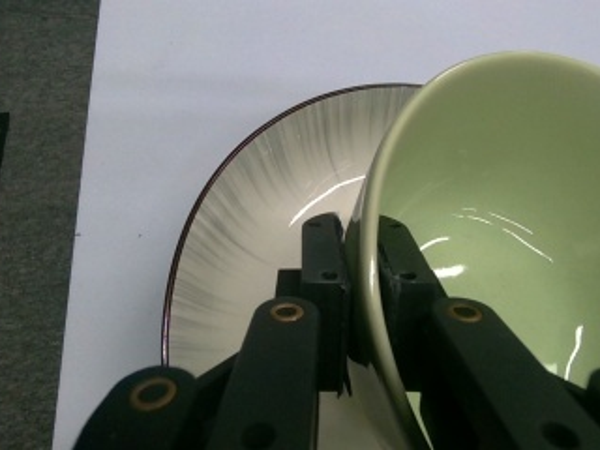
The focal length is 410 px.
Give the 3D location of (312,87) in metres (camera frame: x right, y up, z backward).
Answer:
(0.006, 0.063, -0.187)

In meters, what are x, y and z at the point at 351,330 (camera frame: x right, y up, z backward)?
(0.010, -0.021, -0.079)

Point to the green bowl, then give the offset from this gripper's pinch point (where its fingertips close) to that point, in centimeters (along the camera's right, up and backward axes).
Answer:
(531, 225), offset (6.7, 0.7, -2.4)

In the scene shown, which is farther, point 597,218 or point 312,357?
point 597,218

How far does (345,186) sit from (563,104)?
76 mm

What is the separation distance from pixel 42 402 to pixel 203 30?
0.66 m

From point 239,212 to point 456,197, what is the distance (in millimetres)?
72

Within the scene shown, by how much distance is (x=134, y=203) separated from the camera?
0.15 metres

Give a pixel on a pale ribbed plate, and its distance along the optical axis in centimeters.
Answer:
(239, 233), 13.1 centimeters

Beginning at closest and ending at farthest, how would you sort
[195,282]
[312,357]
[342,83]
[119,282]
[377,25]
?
1. [312,357]
2. [195,282]
3. [119,282]
4. [342,83]
5. [377,25]

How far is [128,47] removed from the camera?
17.7 cm

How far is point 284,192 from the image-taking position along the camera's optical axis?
0.14 metres

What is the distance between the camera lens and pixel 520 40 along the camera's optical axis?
235 mm

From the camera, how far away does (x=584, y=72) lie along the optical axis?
0.306 feet

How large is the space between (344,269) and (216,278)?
0.05 metres

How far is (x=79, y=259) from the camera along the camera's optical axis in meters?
0.14

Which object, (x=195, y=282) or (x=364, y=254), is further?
(x=195, y=282)

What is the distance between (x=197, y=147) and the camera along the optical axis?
16.2 cm

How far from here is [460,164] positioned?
120 mm
